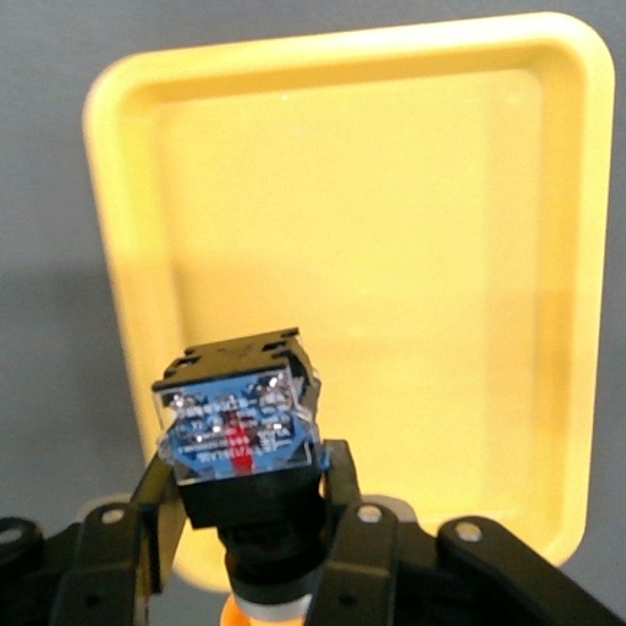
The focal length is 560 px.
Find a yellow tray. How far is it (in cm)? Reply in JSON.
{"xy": [388, 192], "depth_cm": 31.7}
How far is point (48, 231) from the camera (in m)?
0.34
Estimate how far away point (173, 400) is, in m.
0.13
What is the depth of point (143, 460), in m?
0.38
